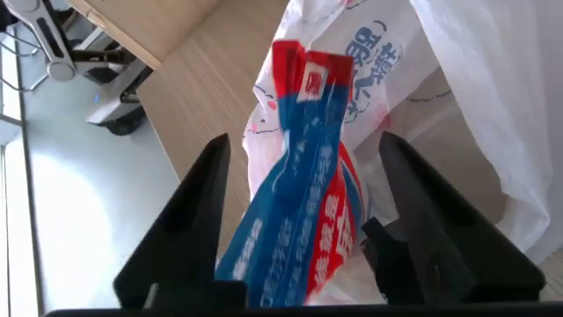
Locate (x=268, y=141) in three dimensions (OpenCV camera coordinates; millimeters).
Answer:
(-11, -14, 249)

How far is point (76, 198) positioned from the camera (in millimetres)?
1653

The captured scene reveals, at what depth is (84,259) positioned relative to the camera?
4.795 feet

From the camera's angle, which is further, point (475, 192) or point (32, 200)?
point (32, 200)

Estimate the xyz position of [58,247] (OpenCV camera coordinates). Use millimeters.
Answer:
(-1228, 499, 1566)

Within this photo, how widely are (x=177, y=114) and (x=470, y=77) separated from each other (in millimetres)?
379

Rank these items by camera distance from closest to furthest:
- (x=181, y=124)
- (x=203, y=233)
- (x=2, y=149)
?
(x=203, y=233) → (x=181, y=124) → (x=2, y=149)

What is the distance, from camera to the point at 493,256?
6.7cm

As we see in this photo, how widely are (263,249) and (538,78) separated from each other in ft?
0.563

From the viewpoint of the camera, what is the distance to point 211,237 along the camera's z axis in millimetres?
95

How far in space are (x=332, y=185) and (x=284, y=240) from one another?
0.044 m

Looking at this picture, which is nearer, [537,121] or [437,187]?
[437,187]

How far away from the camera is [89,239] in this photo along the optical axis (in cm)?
149.6

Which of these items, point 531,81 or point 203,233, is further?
point 531,81

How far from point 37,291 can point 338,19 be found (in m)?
2.004

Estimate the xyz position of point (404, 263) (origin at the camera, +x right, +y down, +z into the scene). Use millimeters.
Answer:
(54, 47, 126)

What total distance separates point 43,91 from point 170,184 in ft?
5.901

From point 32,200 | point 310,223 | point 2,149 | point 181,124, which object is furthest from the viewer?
point 2,149

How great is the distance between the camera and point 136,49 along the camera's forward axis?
492 millimetres

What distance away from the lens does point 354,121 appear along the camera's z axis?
28.2cm

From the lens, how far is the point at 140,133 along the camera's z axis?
1.632 m

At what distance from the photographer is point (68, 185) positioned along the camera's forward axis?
5.675 ft

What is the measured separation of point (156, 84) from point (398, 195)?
474 millimetres
